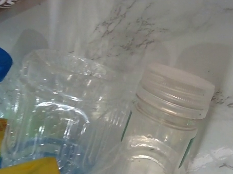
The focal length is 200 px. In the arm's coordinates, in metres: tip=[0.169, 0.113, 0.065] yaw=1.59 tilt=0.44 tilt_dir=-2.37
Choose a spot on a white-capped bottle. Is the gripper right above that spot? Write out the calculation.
White-capped bottle: at (173, 116)
Going straight down, the gripper lands at: (170, 136)
Error right in the image ≈ 0.001 m
Error up in the image ≈ 0.014 m
Image right, in the arm's axes = (cos(yaw), sin(yaw)) = (cos(1.59), sin(1.59)) = (-0.019, 1.000)
Image up, in the arm's axes = (-sin(yaw), cos(yaw)) = (-1.000, -0.019)
Move = error right · image right + error up · image up = 0.001 · (-0.019, 1.000) + 0.014 · (-1.000, -0.019) = (-0.014, 0.001) m
Target = tip + move = (0.169, 0.113) + (-0.014, 0.001) = (0.155, 0.114) m
Length of the move = √((-0.014)² + 0.001²) = 0.014 m
Lined up (within 0.02 m)? 0.014 < 0.02, so yes
